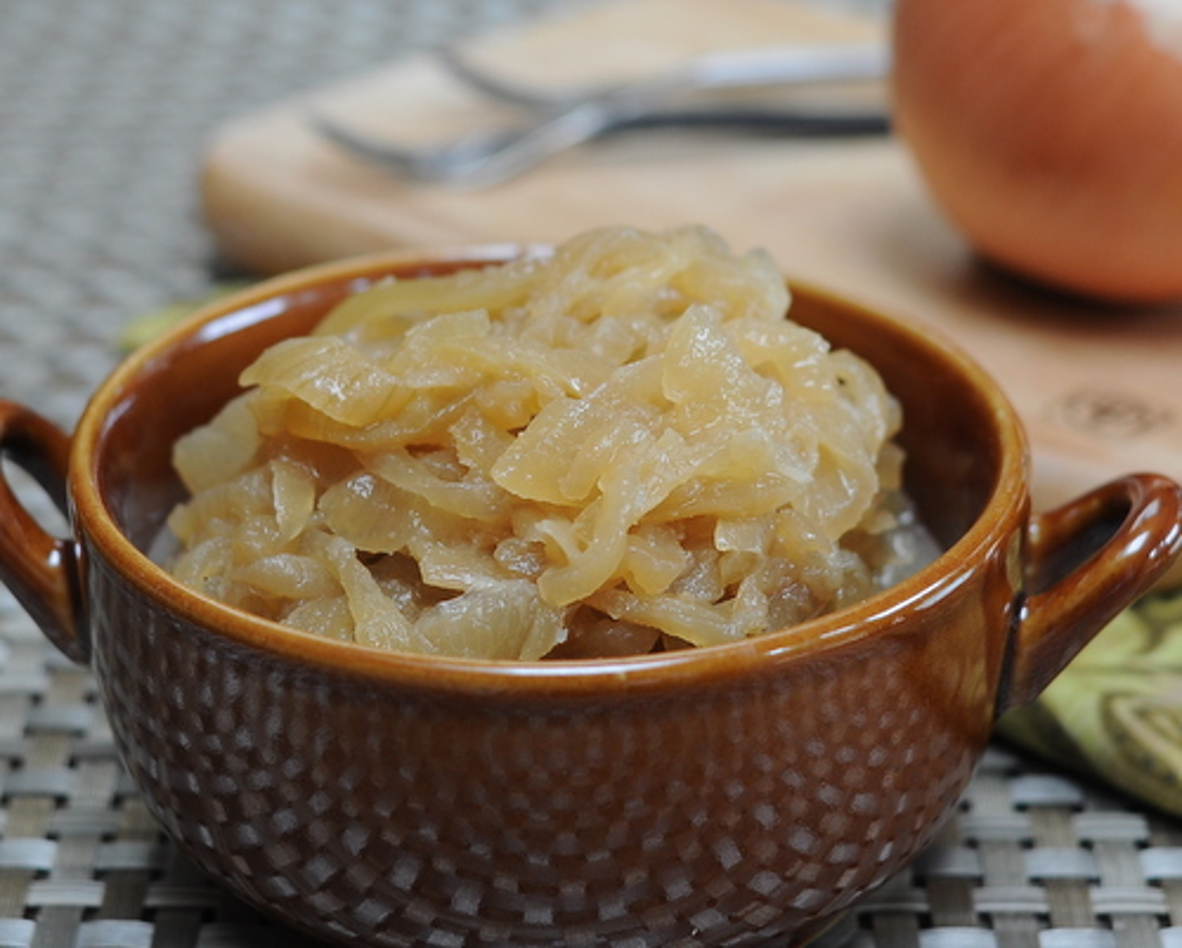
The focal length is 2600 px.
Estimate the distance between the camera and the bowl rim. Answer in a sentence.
The camera sees the bowl rim at a depth of 337 mm.

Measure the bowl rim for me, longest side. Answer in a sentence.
End to end, the bowl rim spans about 124 mm.

